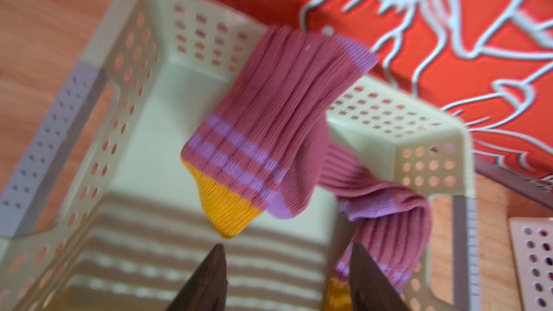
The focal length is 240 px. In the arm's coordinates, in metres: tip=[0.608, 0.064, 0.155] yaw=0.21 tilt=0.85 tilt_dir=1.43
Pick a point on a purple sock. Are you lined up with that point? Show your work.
Purple sock: pixel (273, 121)
Going straight down, the gripper lands at: (242, 231)
Offset right in the image ≈ 0.009 m
Offset up in the image ≈ 0.067 m
Image right, in the arm's axes = (cos(yaw), sin(yaw)) = (cos(0.21), sin(0.21)) = (0.978, 0.208)
Image up, in the arm's axes = (-sin(yaw), cos(yaw)) = (-0.208, 0.978)
Move = offset right * image right + offset up * image up = 0.009 * (0.978, 0.208) + 0.067 * (-0.208, 0.978) = (-0.005, 0.067) m
Goal = tip + move = (0.608, 0.064) + (-0.005, 0.067) = (0.603, 0.131) m
Length of the move = sqrt((-0.005)^2 + 0.067^2) = 0.067 m
Lined up (within 0.02 m)? 0.067 >= 0.02, so no
